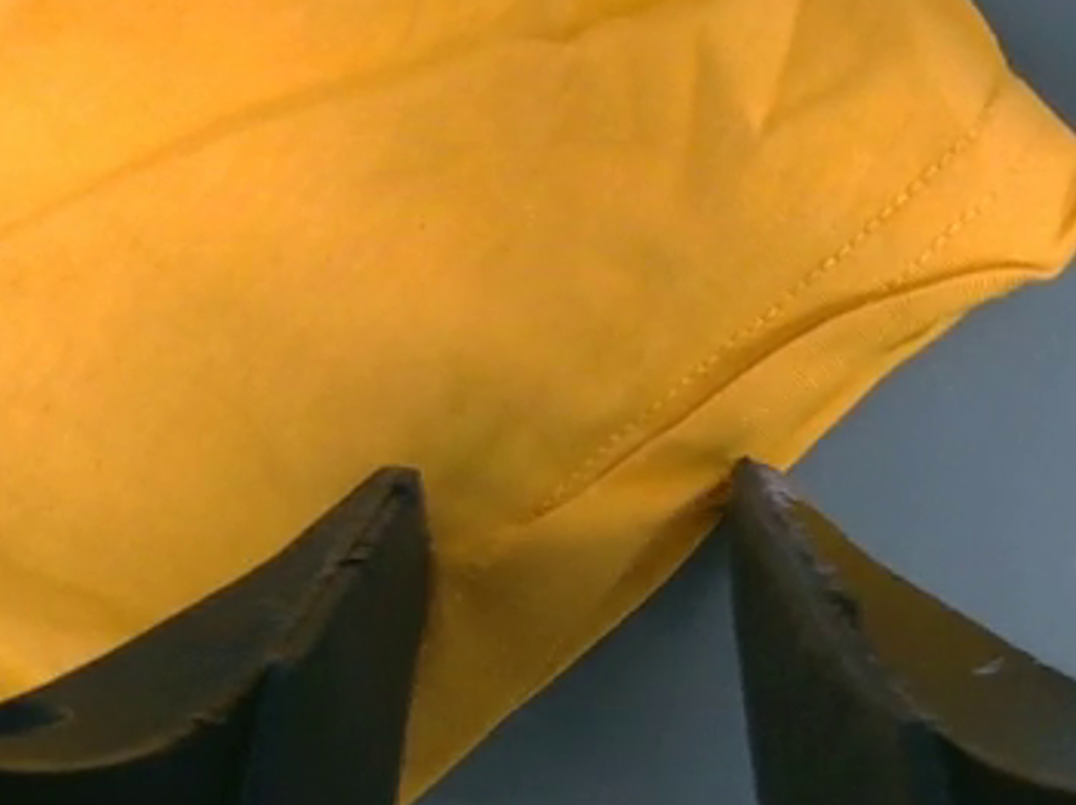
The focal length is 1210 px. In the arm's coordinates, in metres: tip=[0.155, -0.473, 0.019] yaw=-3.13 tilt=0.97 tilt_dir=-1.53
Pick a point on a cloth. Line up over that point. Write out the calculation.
Cloth: at (182, 66)
Spot straight below the gripper: (570, 497)
Offset right in the picture ≈ -0.050 m
Offset up in the picture ≈ 0.056 m
Picture right, in the arm's axes = (cos(yaw), sin(yaw)) = (cos(-3.13), sin(-3.13)) = (-1.000, -0.012)
Picture up, in the arm's axes = (-sin(yaw), cos(yaw)) = (0.012, -1.000)
Move = offset right × picture right + offset up × picture up = -0.050 × (-1.000, -0.012) + 0.056 × (0.012, -1.000) = (0.051, -0.055) m
Target = tip + move = (0.155, -0.473) + (0.051, -0.055) = (0.206, -0.528) m
Length of the move = √(0.051² + (-0.055)²) = 0.075 m
Lined up before moving (within 0.02 m)? 0.075 ≥ 0.02, so no
